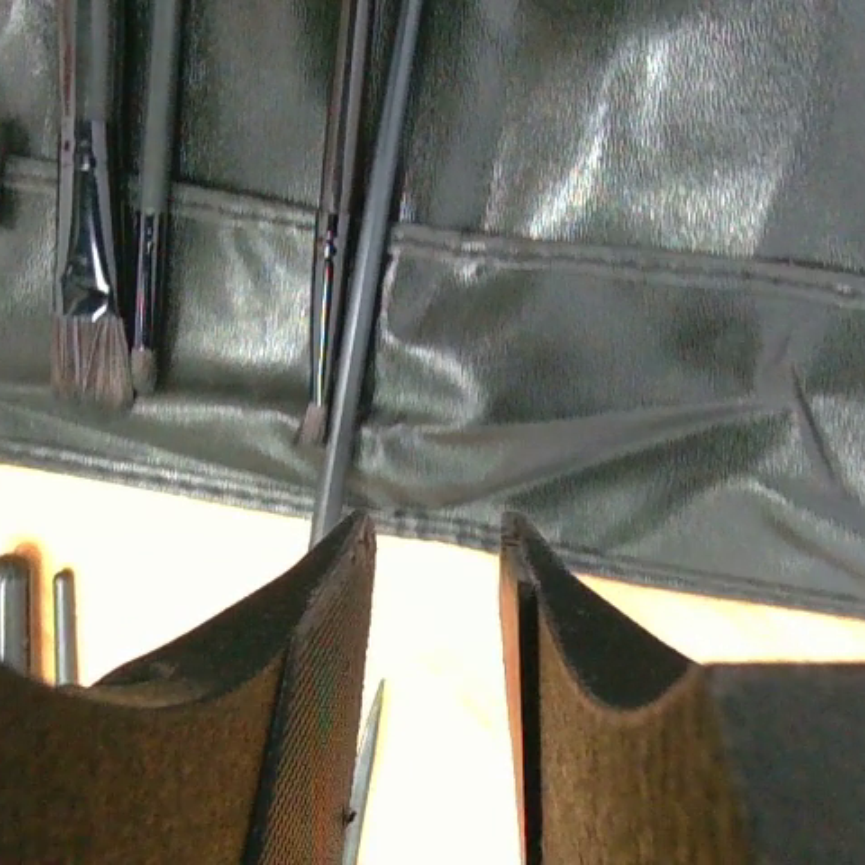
Question: Is the gripper pointing at the slim black brush handle located at (373, 226) with an error of more than 0.02 m? Write 1 for yes and 0 for no.
Answer: 1

Question: Would the fingertips stop short of being level with the slim black brush handle located at (373, 226) if the gripper moved 0.027 m the way it points? Write 1 for yes and 0 for no.
Answer: 1

